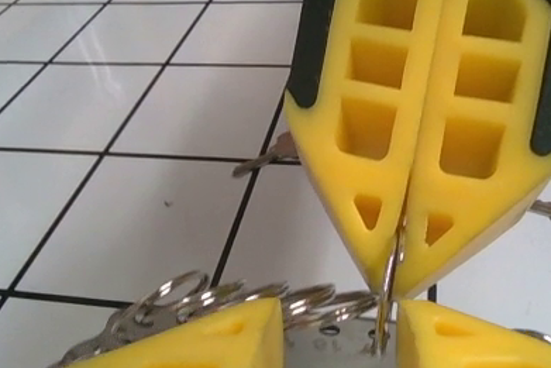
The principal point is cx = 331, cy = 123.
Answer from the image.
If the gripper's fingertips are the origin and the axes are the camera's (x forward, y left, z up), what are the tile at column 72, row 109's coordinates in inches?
(11.4, 7.1, 1.7)
